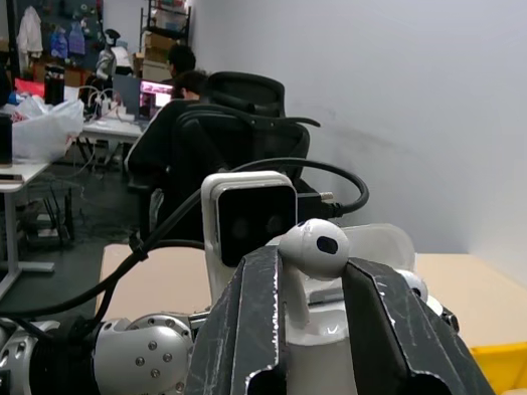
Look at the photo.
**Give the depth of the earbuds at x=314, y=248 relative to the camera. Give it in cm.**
9.6

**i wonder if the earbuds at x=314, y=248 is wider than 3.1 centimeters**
No.

